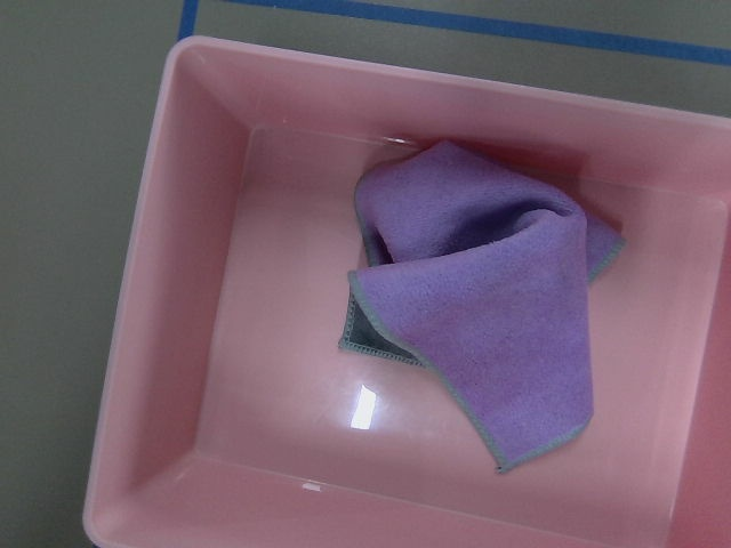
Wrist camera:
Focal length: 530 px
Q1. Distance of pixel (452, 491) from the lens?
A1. approx. 33.0 cm

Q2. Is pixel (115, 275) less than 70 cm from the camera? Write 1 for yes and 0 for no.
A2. 1

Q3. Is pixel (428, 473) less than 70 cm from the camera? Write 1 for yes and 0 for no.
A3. 1

